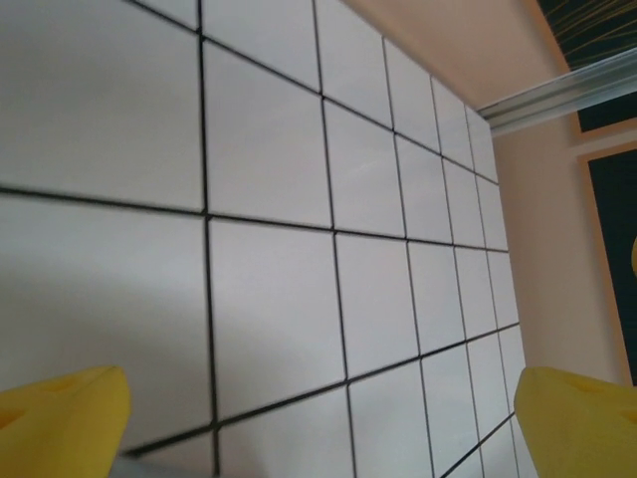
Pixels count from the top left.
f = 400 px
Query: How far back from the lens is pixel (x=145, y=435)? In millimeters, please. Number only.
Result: 158
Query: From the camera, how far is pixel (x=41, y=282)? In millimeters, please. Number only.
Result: 141
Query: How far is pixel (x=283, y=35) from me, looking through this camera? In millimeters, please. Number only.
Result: 264
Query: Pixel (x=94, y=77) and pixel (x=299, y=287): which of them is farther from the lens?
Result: pixel (x=299, y=287)
